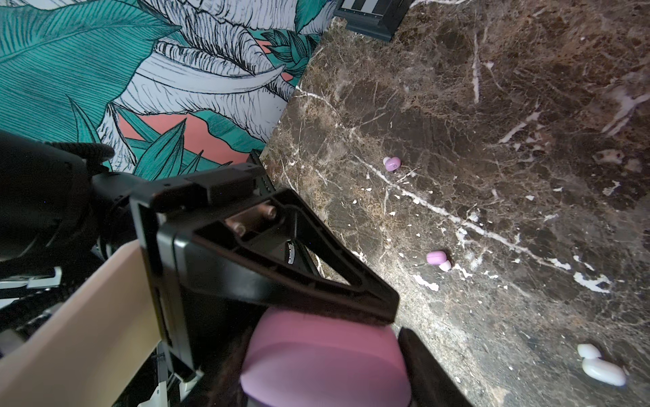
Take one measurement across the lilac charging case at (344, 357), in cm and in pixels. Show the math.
Physical size ≈ 5.2 cm
Edges: (245, 357), (402, 357)
Size in the image = 402 − 245 = 157 px
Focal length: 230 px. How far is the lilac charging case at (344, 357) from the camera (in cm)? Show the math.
Distance from the camera = focal length × physical size / size in the image = 230 × 5.2 / 157 = 7.6 cm
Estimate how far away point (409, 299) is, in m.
0.293
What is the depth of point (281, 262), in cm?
8.8
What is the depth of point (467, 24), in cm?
28.8
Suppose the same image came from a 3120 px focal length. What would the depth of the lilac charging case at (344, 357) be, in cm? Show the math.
Distance from the camera = focal length × physical size / size in the image = 3120 × 5.2 / 157 = 103.3 cm
